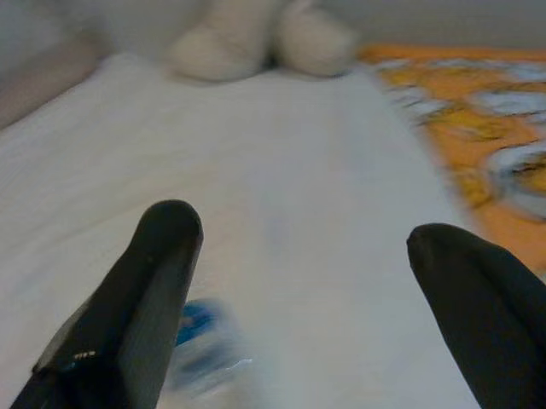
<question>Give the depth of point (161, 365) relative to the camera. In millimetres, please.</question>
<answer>From the lens, point (161, 365) is about 76 mm away.</answer>
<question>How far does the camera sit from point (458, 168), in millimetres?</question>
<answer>The estimated depth of point (458, 168) from the camera is 516 mm.</answer>
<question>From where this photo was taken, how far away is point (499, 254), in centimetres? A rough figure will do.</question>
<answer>Point (499, 254) sits 8 cm from the camera.</answer>
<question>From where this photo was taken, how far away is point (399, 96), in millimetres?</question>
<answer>From the viewpoint of this photo, point (399, 96) is 747 mm away.</answer>
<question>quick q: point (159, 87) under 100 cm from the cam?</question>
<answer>Yes.</answer>
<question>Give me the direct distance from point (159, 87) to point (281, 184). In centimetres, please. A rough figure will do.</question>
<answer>In the real scene, point (159, 87) and point (281, 184) are separated by 50 cm, point to point.</answer>
